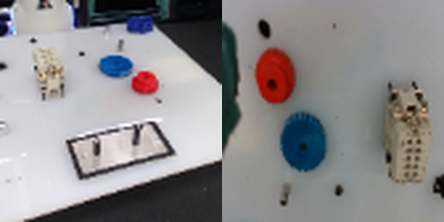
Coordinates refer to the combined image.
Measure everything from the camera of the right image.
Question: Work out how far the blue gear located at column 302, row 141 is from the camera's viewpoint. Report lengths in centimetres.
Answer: 31.5 cm.

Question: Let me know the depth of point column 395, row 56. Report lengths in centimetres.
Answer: 27.4 cm.

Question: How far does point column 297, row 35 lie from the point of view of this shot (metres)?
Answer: 0.277 m.

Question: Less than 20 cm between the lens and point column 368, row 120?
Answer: No.

